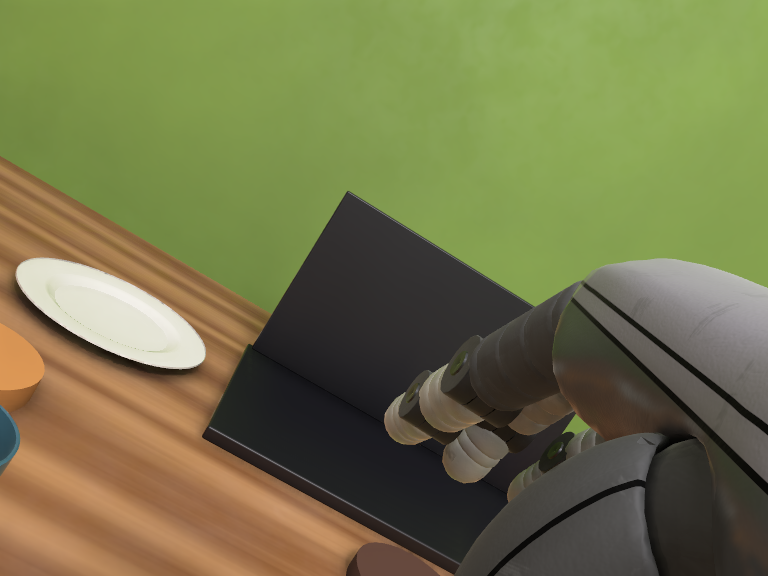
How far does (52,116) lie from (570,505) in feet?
3.735

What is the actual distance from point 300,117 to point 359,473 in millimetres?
616

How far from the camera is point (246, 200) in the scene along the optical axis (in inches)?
43.14

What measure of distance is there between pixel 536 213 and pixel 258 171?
43.5 centimetres

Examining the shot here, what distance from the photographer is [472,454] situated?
19.8 centimetres

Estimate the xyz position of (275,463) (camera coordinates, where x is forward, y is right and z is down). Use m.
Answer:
(0.564, -0.085, 0.138)

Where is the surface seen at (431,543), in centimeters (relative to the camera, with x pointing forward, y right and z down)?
(59.3, 3.9, 21.1)

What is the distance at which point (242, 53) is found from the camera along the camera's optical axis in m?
1.054

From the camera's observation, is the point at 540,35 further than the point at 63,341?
Yes

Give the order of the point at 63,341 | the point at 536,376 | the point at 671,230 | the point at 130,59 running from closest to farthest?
the point at 536,376
the point at 63,341
the point at 130,59
the point at 671,230

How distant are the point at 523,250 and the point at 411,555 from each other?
67.2 centimetres

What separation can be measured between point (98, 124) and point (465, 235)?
0.577 metres

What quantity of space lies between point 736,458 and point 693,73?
1171mm

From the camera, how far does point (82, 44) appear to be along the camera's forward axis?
40.95 inches

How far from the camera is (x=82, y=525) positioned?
391mm

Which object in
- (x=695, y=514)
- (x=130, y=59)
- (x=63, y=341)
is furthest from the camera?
(x=130, y=59)

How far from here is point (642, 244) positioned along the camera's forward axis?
44.97 inches

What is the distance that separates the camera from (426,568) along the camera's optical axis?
1.781ft

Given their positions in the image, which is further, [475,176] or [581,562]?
[475,176]

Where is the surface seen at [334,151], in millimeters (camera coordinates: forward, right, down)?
(1089, -75, -207)

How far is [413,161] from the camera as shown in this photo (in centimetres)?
109.8

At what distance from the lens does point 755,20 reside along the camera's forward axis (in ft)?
3.558

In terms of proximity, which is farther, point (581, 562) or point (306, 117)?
point (306, 117)
